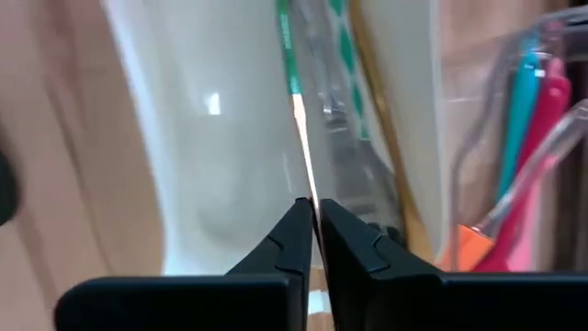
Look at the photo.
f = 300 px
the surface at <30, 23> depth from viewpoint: 17.1 centimeters.
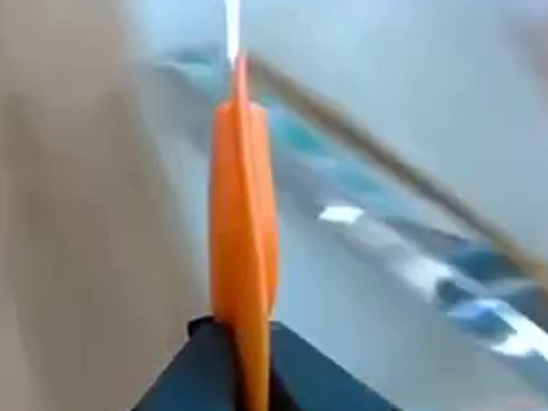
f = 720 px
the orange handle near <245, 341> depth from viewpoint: 9.4 centimeters.
